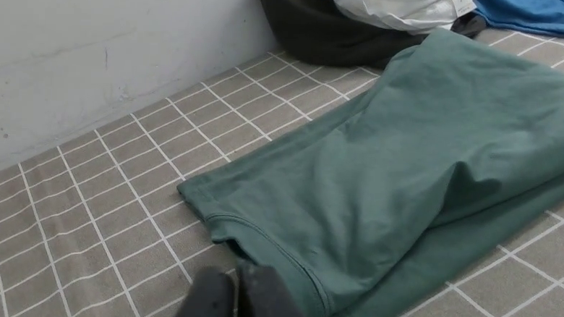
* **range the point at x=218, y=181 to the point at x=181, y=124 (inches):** 6
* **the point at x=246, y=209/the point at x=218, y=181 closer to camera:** point at x=246, y=209
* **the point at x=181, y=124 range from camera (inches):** 29
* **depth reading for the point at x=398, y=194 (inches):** 19
